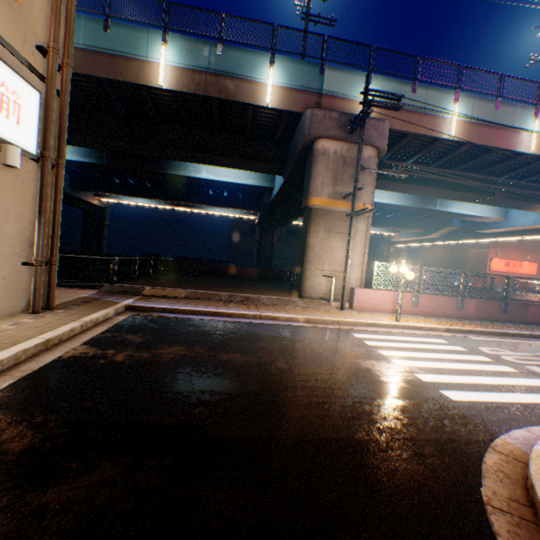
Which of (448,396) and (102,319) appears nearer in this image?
(448,396)

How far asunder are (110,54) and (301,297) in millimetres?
14213

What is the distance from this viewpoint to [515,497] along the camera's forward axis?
266 cm

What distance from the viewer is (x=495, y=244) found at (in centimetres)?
3397

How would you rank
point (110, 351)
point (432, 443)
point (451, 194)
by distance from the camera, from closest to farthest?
point (432, 443) < point (110, 351) < point (451, 194)

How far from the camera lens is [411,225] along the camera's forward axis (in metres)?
36.1

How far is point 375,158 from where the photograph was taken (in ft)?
44.2

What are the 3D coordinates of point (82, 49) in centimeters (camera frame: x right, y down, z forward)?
(-838, -985, 1205)

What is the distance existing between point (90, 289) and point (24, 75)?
718cm

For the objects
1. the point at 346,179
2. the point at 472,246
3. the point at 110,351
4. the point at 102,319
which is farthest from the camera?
the point at 472,246

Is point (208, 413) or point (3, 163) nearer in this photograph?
point (208, 413)

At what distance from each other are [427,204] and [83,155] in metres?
28.6

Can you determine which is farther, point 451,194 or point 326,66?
point 451,194

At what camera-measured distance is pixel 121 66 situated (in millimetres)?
12297

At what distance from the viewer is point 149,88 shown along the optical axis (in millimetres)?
12625

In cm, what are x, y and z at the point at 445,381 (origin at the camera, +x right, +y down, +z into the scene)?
(357, 227, 548)

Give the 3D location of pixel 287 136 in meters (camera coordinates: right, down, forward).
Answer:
(1.05, -8.15, 16.45)

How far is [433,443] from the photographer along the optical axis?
3424 mm

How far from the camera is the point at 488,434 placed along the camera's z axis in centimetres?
374

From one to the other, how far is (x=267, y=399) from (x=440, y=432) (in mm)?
2398

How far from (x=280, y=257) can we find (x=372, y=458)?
52552mm

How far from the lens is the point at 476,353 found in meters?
7.88

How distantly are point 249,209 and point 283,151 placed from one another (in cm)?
1700
